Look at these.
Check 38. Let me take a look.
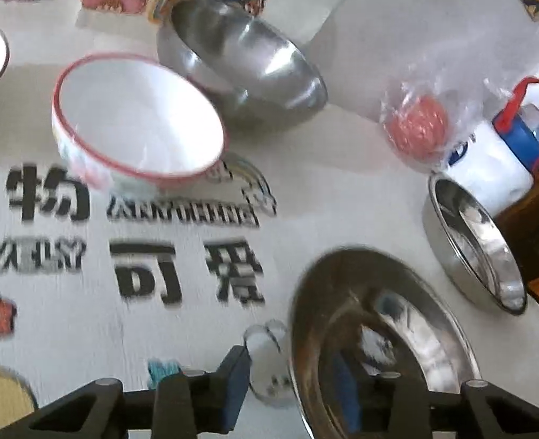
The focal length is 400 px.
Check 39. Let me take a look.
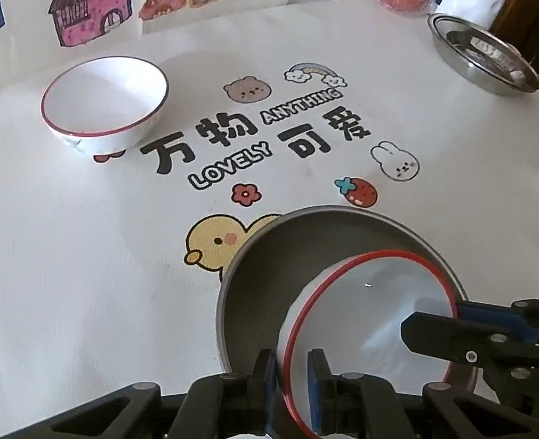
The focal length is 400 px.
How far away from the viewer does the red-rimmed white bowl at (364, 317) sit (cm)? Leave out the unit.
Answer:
16.6
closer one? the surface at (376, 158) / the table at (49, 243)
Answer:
table at (49, 243)
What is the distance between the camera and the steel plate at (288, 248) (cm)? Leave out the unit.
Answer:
18.1
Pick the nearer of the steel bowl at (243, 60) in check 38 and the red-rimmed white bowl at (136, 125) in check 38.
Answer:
red-rimmed white bowl
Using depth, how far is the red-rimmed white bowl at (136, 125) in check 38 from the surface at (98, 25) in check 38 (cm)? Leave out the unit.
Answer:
11.8
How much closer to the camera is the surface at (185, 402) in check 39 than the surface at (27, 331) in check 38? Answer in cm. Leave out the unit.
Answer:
3.6
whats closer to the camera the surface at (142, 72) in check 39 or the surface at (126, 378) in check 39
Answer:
surface at (126, 378) in check 39
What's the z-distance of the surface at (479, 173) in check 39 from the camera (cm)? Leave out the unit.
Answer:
32.4
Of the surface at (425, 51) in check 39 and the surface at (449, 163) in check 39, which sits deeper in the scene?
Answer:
surface at (425, 51) in check 39
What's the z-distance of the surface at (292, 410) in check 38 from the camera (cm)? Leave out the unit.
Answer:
16.7
